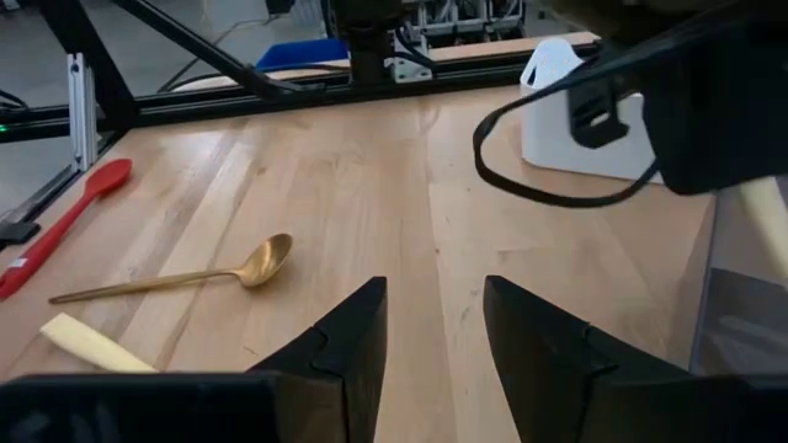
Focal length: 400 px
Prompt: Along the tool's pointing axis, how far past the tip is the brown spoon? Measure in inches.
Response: 6.9

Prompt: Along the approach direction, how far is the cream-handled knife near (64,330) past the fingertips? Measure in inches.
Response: 5.4

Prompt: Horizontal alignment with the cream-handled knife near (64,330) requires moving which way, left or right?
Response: left

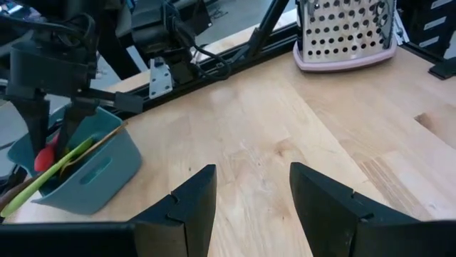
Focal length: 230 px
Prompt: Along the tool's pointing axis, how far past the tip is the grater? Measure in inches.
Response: 10.8

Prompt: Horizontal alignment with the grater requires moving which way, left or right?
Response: right

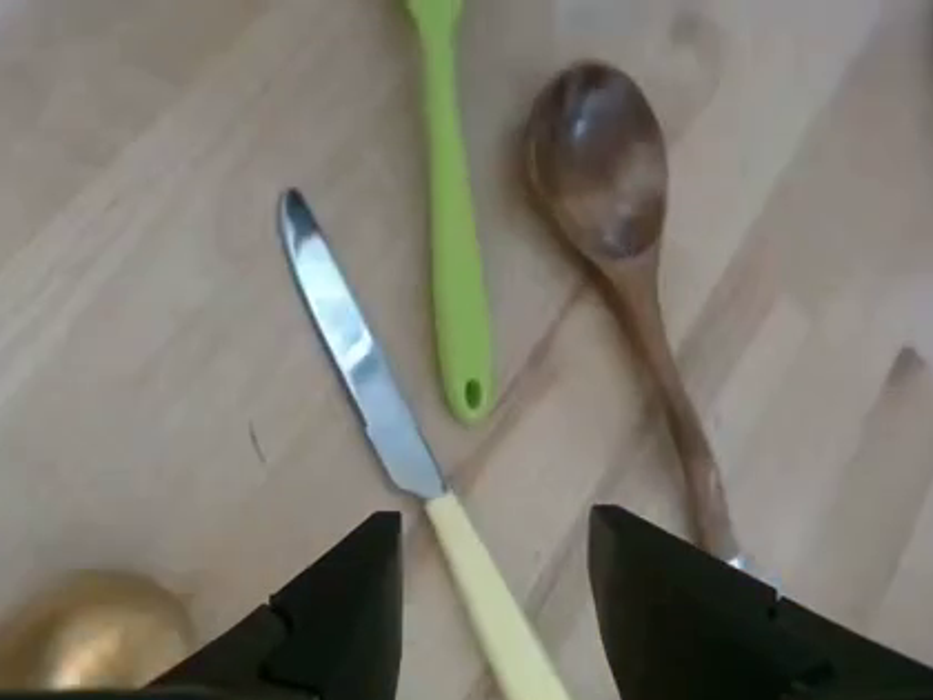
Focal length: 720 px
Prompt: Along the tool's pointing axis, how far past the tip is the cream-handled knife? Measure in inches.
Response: 3.9

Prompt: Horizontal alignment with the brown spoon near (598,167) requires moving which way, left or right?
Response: right

